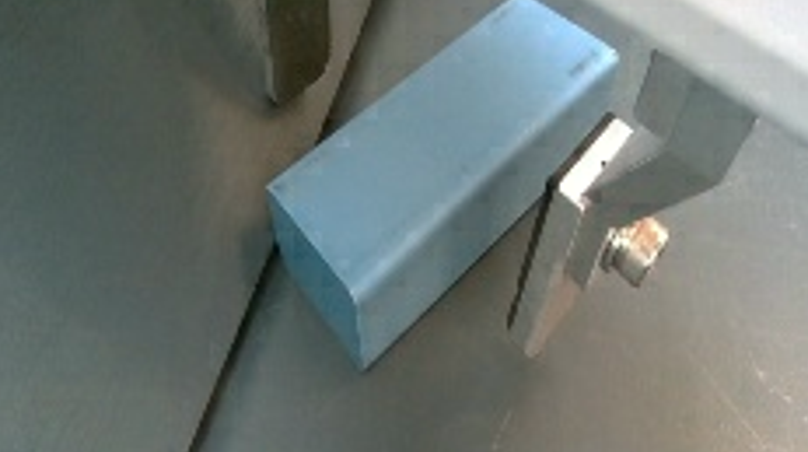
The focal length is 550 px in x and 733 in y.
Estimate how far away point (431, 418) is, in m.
0.14
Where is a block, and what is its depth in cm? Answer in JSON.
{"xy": [376, 222], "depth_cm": 13.7}
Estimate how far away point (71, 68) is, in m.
0.13
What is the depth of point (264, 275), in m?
0.17
